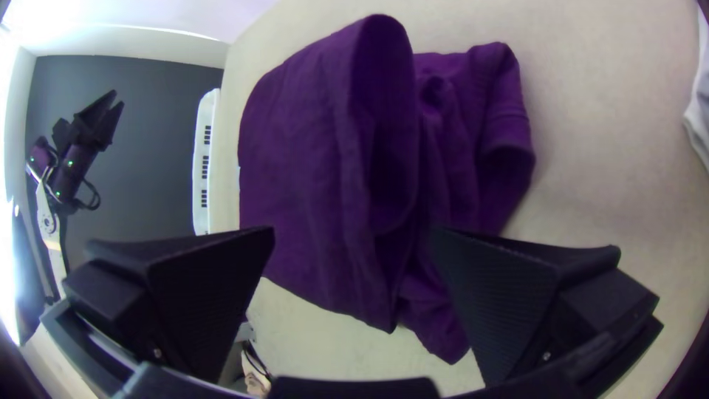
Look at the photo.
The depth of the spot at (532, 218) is 4.7 inches.
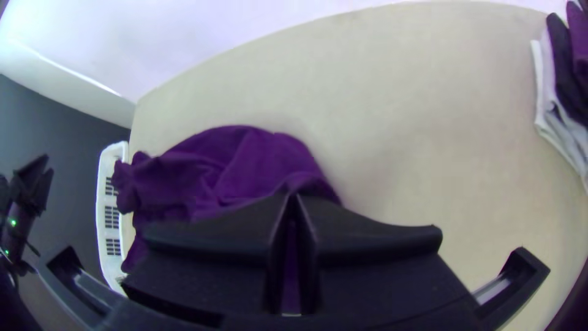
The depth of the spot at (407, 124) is 7.7 inches.
